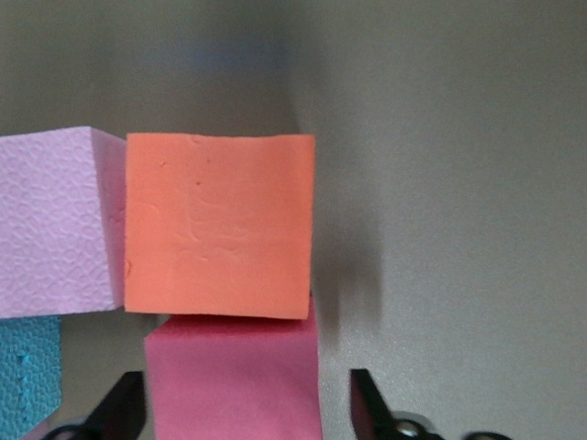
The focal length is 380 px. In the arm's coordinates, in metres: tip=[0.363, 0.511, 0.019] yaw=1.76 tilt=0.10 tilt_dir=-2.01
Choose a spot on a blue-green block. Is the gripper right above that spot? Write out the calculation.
Blue-green block: at (4, 371)
Going straight down, the gripper lands at: (247, 378)
Error right in the picture ~ -0.097 m
Error up in the picture ~ 0.007 m
Picture right, in the arm's axes = (cos(yaw), sin(yaw)) = (cos(1.76), sin(1.76)) = (-0.188, 0.982)
Picture up, in the arm's axes = (-sin(yaw), cos(yaw)) = (-0.982, -0.188)
Move = error right * picture right + error up * picture up = -0.097 * (-0.188, 0.982) + 0.007 * (-0.982, -0.188) = (0.011, -0.097) m
New position = tip + move = (0.363, 0.511) + (0.011, -0.097) = (0.374, 0.414) m
Distance to move = sqrt(0.011**2 + (-0.097)**2) = 0.098 m
Lined up (within 0.02 m)? 0.098 >= 0.02, so no
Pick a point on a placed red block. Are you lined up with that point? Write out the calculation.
Placed red block: at (231, 396)
Going straight down, the gripper lands at: (247, 378)
Error right in the picture ~ 0.000 m
Error up in the picture ~ 0.012 m, ignoring height (the point only appears below the landing spot because of the viewpoint)
Picture right, in the arm's axes = (cos(yaw), sin(yaw)) = (cos(1.76), sin(1.76)) = (-0.188, 0.982)
Picture up, in the arm's axes = (-sin(yaw), cos(yaw)) = (-0.982, -0.188)
Move = error right * picture right + error up * picture up = 0.000 * (-0.188, 0.982) + 0.012 * (-0.982, -0.188) = (-0.012, -0.002) m
New position = tip + move = (0.363, 0.511) + (-0.012, -0.002) = (0.351, 0.509) m
Distance to move = sqrt((-0.012)**2 + (-0.002)**2) = 0.012 m
Lined up (within 0.02 m)? 0.012 < 0.02, so yes
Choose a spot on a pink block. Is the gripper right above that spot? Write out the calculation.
Pink block: at (29, 227)
Going straight down, the gripper lands at: (247, 378)
Error right in the picture ~ -0.064 m
Error up in the picture ~ 0.066 m
Picture right, in the arm's axes = (cos(yaw), sin(yaw)) = (cos(1.76), sin(1.76)) = (-0.188, 0.982)
Picture up, in the arm's axes = (-sin(yaw), cos(yaw)) = (-0.982, -0.188)
Move = error right * picture right + error up * picture up = -0.064 * (-0.188, 0.982) + 0.066 * (-0.982, -0.188) = (-0.053, -0.075) m
New position = tip + move = (0.363, 0.511) + (-0.053, -0.075) = (0.310, 0.436) m
Distance to move = sqrt((-0.053)**2 + (-0.075)**2) = 0.092 m
Lined up (within 0.02 m)? 0.092 >= 0.02, so no
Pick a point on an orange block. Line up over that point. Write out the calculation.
Orange block: at (216, 222)
Going straight down, the gripper lands at: (247, 378)
Error right in the picture ~ -0.004 m
Error up in the picture ~ 0.067 m
Picture right, in the arm's axes = (cos(yaw), sin(yaw)) = (cos(1.76), sin(1.76)) = (-0.188, 0.982)
Picture up, in the arm's axes = (-sin(yaw), cos(yaw)) = (-0.982, -0.188)
Move = error right * picture right + error up * picture up = -0.004 * (-0.188, 0.982) + 0.067 * (-0.982, -0.188) = (-0.065, -0.017) m
New position = tip + move = (0.363, 0.511) + (-0.065, -0.017) = (0.298, 0.494) m
Distance to move = sqrt((-0.065)**2 + (-0.017)**2) = 0.067 m
Lined up before the move (within 0.02 m)? 0.067 >= 0.02, so no
